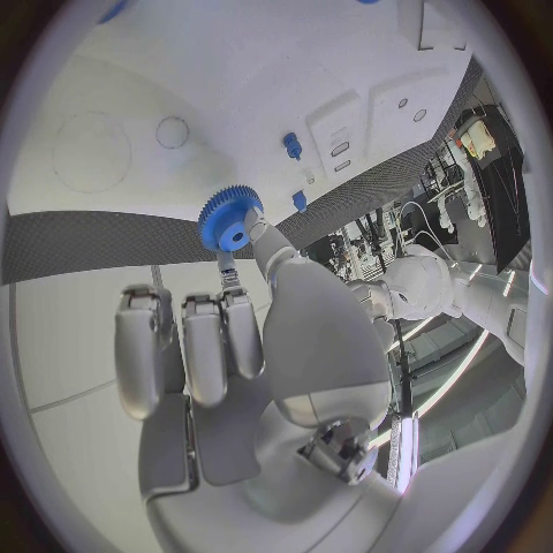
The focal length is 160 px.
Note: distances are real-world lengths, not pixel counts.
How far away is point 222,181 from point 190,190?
0.114 ft

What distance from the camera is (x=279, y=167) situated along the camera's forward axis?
0.535ft

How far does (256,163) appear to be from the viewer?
144 mm

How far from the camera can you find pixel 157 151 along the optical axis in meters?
0.083

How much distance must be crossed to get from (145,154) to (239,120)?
7.4 centimetres

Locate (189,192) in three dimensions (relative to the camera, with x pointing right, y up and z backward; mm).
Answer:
(-85, 70, -140)

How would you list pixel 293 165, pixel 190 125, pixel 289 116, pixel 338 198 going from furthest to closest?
pixel 338 198 → pixel 293 165 → pixel 289 116 → pixel 190 125

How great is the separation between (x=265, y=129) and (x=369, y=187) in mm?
308

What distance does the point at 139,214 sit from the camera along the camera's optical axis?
5.07 inches

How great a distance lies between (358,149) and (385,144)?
2.07 inches

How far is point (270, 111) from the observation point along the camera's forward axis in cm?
9.4

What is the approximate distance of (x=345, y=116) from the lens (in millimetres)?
107

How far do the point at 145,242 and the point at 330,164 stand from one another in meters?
0.266

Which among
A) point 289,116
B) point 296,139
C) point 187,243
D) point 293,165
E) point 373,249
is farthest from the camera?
point 373,249

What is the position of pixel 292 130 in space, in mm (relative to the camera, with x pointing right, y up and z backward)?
(20, 109, -119)

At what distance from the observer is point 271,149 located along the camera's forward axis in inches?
5.23

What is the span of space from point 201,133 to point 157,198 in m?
0.073

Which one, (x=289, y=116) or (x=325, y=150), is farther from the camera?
(x=325, y=150)

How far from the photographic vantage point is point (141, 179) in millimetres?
93

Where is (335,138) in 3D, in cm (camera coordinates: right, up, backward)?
(7.0, 11.9, -13.2)

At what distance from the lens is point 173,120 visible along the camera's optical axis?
7.0 centimetres

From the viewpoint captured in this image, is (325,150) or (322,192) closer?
(325,150)

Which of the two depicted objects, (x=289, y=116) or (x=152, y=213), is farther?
(x=152, y=213)
